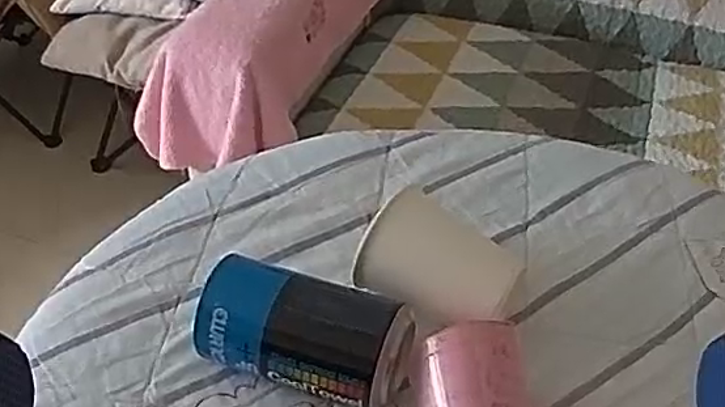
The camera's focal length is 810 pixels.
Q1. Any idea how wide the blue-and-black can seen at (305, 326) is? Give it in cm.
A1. 6.1 centimetres.

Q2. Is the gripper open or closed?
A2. It looks open, with dark blue shapes that seem to be its fingertips far apart at the left and right edges.

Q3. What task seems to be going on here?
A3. The gripper seems to be handling or tidying the items on the round table, though the exact task isn't clear.

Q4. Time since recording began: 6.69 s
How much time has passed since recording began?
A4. 6.69 seconds have passed since recording began.

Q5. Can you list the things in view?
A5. There is a blue-and-black container, a white cup, a pink cylindrical object, a table with a striped cover, a pink cloth, cushions and a seat with a triangle-patterned cover.

